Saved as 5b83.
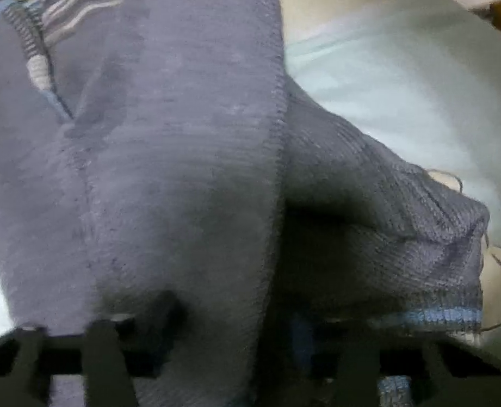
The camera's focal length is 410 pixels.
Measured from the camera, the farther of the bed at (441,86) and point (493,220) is the bed at (441,86).
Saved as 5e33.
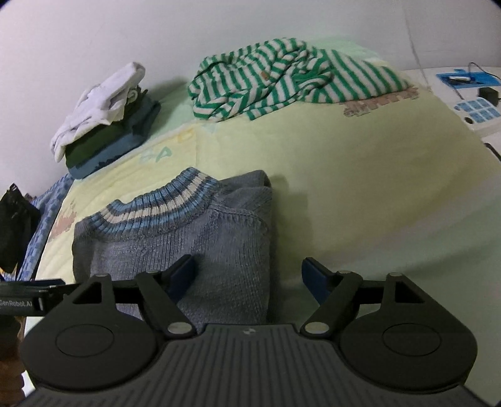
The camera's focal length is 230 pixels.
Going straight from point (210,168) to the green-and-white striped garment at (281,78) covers nineteen centimetres.
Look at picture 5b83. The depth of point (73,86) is twenty-four centimetres.
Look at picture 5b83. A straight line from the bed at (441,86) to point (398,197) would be fifteen centimetres long.
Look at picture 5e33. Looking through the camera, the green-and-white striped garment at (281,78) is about thirty-three centimetres away.
